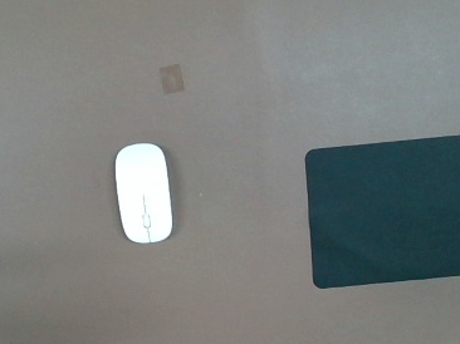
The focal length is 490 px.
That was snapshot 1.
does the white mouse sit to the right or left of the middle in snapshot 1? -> left
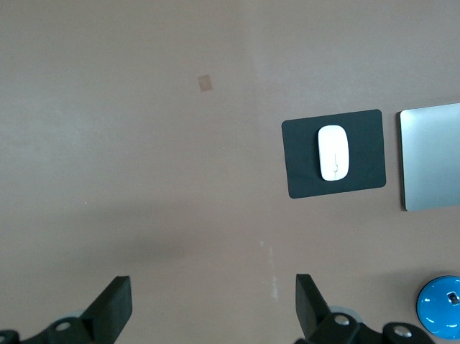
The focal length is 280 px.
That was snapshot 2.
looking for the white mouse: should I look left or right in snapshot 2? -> right
